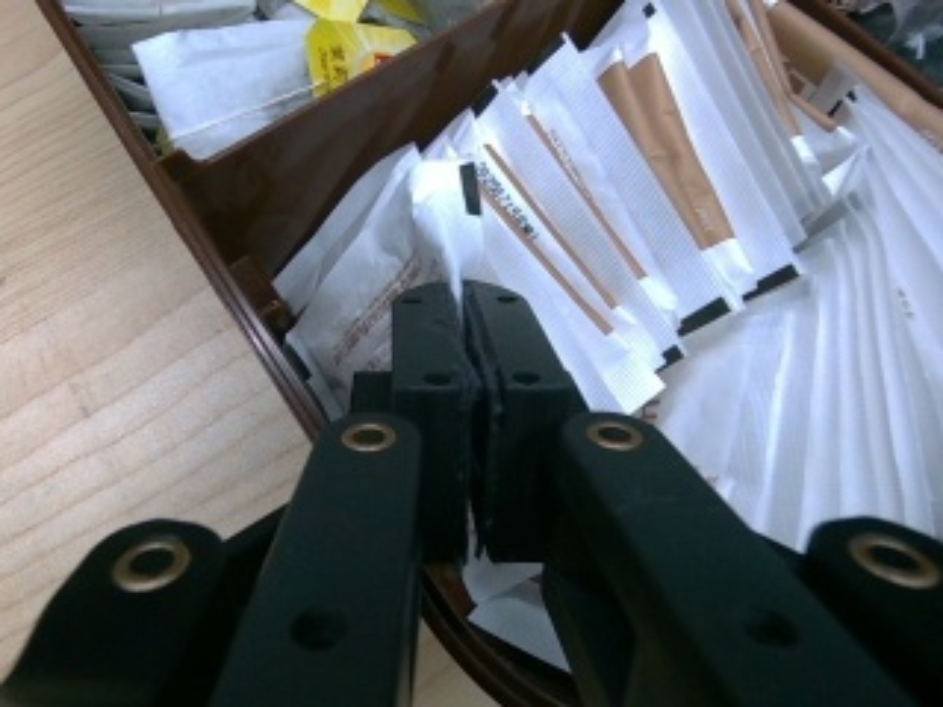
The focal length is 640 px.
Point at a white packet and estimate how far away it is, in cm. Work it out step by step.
Pixel: (225, 75)
Edge pixels: (156, 106), (304, 56)
Span in the image = sqrt((304 - 156)^2 + (106 - 56)^2) = 156 px
Actual span ≈ 3.3 cm
Distance = focal length * actual span / span in the image = 640 * 3.3 / 156 = 13.5 cm
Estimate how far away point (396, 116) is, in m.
0.14
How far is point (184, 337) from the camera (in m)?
0.16
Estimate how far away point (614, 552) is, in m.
0.06
